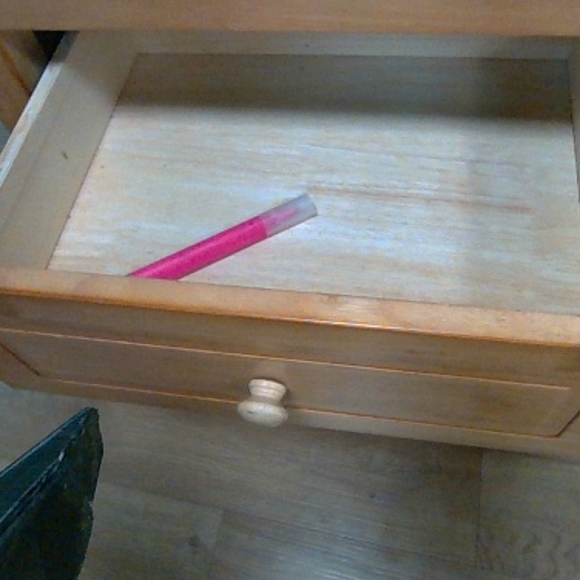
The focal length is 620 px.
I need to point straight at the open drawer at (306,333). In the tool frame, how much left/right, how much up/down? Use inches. It's 0.1 in left and 2.7 in down in the gripper's frame.
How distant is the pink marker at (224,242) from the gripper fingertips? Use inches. The pink marker at (224,242) is 11.3 in away.
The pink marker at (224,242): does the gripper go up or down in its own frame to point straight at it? For pointing at the pink marker at (224,242), the required vertical shift in gripper coordinates is down.
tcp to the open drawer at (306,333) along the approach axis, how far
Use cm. 12.7 cm in the pointing direction.
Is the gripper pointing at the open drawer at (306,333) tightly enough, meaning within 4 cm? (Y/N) N
